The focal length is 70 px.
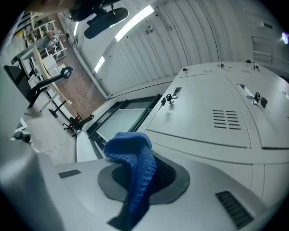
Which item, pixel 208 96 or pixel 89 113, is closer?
pixel 208 96

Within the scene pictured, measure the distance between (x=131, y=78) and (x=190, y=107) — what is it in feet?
9.331

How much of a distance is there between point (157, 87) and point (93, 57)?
353.8 centimetres

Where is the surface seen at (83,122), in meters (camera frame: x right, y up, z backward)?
(-2.386, -0.293, -2.321)

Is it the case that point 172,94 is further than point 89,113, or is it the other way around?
point 89,113

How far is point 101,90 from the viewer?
12.681 ft

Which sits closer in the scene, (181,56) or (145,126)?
(145,126)

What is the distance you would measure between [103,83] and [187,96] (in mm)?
4624

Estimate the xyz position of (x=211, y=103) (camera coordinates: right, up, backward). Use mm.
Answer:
(198, 35, -163)

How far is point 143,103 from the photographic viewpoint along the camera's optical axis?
2323 mm

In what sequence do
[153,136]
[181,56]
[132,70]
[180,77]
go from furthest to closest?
[132,70] → [181,56] → [180,77] → [153,136]

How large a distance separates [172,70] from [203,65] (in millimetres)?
1410

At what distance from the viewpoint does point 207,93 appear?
0.651 feet

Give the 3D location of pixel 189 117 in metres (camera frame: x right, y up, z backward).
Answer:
(0.120, -0.005, -0.173)

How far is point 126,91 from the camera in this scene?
2.918m

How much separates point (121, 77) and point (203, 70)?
3.110m

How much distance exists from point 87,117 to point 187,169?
11.206 feet

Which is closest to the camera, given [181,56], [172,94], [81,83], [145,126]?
[145,126]

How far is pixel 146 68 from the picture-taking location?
2.010m

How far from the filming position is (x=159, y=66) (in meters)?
1.767

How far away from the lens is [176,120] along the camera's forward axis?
7.34 inches

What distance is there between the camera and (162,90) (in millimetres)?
1913

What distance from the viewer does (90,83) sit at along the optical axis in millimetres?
3458
